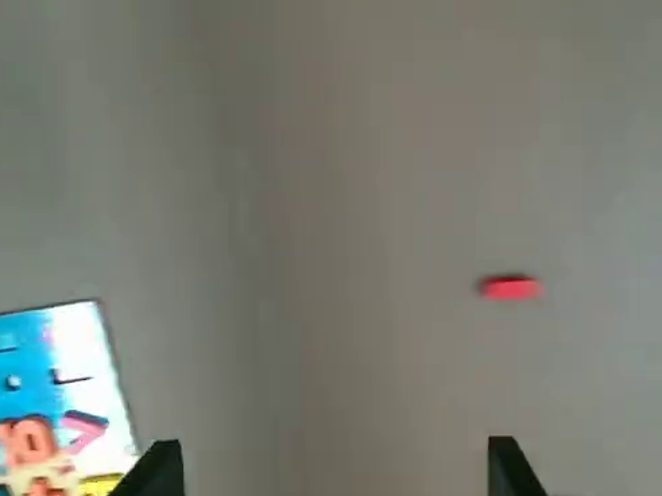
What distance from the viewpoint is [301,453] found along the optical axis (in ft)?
1.322

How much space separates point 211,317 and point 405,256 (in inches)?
5.94

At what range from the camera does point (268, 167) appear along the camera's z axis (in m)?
0.374

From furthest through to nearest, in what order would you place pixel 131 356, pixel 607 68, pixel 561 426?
pixel 131 356 → pixel 561 426 → pixel 607 68

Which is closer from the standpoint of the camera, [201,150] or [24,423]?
[201,150]

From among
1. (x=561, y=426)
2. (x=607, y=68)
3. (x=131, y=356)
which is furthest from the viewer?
(x=131, y=356)

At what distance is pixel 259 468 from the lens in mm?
408

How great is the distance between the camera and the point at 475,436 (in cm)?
38.6

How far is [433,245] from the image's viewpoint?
370mm

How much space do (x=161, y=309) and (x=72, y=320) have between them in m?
0.069

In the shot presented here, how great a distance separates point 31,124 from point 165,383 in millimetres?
211

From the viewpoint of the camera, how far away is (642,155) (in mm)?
344

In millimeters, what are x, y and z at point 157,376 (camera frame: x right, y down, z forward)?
(-132, 99, 406)

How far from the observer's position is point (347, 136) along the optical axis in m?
0.365

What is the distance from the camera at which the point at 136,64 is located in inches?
14.69

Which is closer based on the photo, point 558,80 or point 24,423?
point 558,80

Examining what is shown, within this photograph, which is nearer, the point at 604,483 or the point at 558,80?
the point at 558,80

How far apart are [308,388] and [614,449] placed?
23.7 centimetres

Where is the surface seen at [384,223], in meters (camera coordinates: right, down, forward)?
(0.039, -0.018, 0.371)

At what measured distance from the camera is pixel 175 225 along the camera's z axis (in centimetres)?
38.7

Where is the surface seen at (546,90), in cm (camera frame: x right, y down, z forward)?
(14.6, -10.7, 34.5)

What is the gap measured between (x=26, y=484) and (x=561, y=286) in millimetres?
441

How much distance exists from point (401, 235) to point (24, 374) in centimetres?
30.5
